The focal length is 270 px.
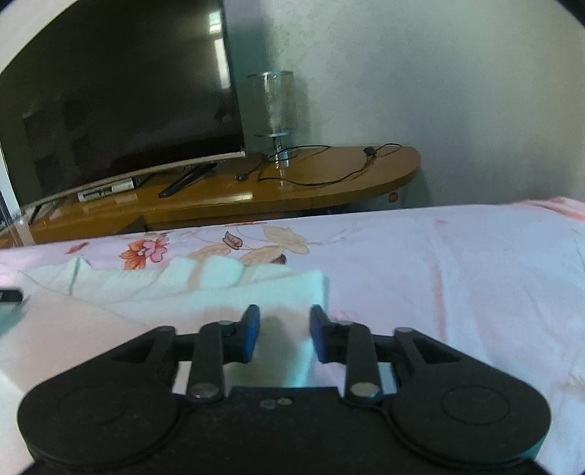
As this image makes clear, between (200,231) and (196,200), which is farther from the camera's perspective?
(196,200)

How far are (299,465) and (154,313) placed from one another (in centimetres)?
17.9

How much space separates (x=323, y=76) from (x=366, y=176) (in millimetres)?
411

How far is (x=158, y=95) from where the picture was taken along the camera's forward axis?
57.7cm

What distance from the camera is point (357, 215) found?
0.283 metres

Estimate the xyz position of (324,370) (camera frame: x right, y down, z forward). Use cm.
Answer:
(2.0, 6.5, 13.8)

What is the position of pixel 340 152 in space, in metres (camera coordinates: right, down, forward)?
(0.161, -0.299, 0.787)

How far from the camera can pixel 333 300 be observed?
0.183m

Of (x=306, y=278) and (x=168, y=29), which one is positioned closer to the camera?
(x=306, y=278)

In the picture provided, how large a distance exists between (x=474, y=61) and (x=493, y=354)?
40.11 inches

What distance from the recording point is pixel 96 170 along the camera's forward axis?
70.3 cm

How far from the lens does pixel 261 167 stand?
0.726 m

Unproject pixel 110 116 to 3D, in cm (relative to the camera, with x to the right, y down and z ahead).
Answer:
(-52.1, -39.3, 60.6)

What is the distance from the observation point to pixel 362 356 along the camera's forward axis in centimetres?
7.4

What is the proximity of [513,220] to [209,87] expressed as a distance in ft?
2.196

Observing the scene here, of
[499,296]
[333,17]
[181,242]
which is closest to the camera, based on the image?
[499,296]

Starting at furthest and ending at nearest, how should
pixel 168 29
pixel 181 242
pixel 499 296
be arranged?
pixel 168 29
pixel 181 242
pixel 499 296

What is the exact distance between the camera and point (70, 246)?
30.7 centimetres

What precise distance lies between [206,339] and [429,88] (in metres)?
0.979

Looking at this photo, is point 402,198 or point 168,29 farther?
point 402,198

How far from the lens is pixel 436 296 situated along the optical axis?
6.74 inches

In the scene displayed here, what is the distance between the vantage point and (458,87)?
681 millimetres
